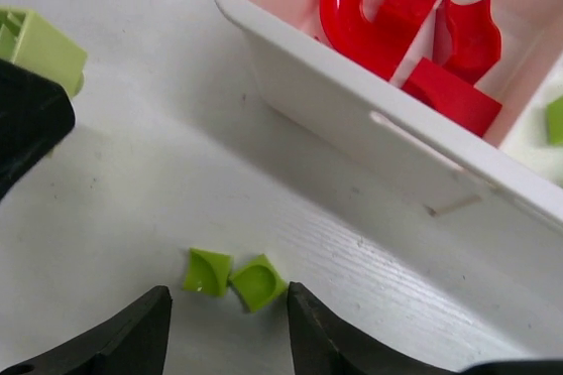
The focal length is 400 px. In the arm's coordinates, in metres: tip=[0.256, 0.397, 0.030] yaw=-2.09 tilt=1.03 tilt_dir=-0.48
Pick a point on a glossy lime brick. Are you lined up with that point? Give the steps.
Glossy lime brick: pixel (14, 34)
Where the gripper would land, going straight down: (229, 293)
Error right in the picture ≈ -0.048 m
Error up in the picture ≈ 0.065 m
Picture right, in the arm's axes = (cos(yaw), sin(yaw)) = (cos(-2.09), sin(-2.09)) = (-0.496, -0.868)
Picture up, in the arm's axes = (-sin(yaw), cos(yaw)) = (0.868, -0.496)
Move = error right · picture right + error up · picture up = -0.048 · (-0.496, -0.868) + 0.065 · (0.868, -0.496) = (0.080, 0.009) m
Goal = tip + move = (0.256, 0.397) + (0.080, 0.009) = (0.336, 0.406) m
Length of the move = √(0.080² + 0.009²) = 0.081 m
Lined up (within 0.02 m)? 0.081 ≥ 0.02, so no
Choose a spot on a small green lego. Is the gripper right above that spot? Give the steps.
Small green lego: pixel (258, 284)
Where the gripper would land, going straight down: (229, 293)
Error right in the picture ≈ 0.011 m
Error up in the picture ≈ 0.003 m
Picture right, in the arm's axes = (cos(yaw), sin(yaw)) = (cos(-2.09), sin(-2.09)) = (-0.496, -0.868)
Picture up, in the arm's axes = (-sin(yaw), cos(yaw)) = (0.868, -0.496)
Move = error right · picture right + error up · picture up = 0.011 · (-0.496, -0.868) + 0.003 · (0.868, -0.496) = (-0.003, -0.011) m
Goal = tip + move = (0.256, 0.397) + (-0.003, -0.011) = (0.253, 0.386) m
Length of the move = √((-0.003)² + (-0.011)²) = 0.011 m
Lined up (within 0.02 m)? 0.011 < 0.02, so yes
